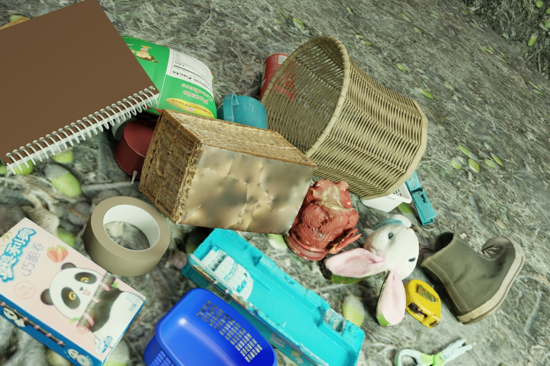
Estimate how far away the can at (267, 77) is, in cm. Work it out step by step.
Edge pixels: (286, 54), (259, 99)
True span ≈ 10.3 cm
Span in the image = √((286 - 259)² + (99 - 54)²) = 52 px
Focal length ≈ 510 px
Distance from the camera = focal length · true span / span in the image = 510 · 10.3 / 52 = 101.0 cm
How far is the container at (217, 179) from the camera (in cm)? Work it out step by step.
Edge pixels: (144, 159), (306, 193)
True span ≈ 21.1 cm
Span in the image = √((306 - 144)² + (193 - 159)²) = 166 px
Distance from the camera = focal length · true span / span in the image = 510 · 21.1 / 166 = 64.8 cm
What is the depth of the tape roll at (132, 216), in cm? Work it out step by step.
Edge pixels: (83, 236), (170, 236)
True span ≈ 10.0 cm
Span in the image = 170 - 83 = 87 px
Distance from the camera = focal length · true span / span in the image = 510 · 10.0 / 87 = 58.6 cm
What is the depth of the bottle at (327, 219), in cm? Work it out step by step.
Edge pixels: (322, 179), (322, 259)
True span ≈ 11.1 cm
Span in the image = 259 - 179 = 80 px
Distance from the camera = focal length · true span / span in the image = 510 · 11.1 / 80 = 70.8 cm
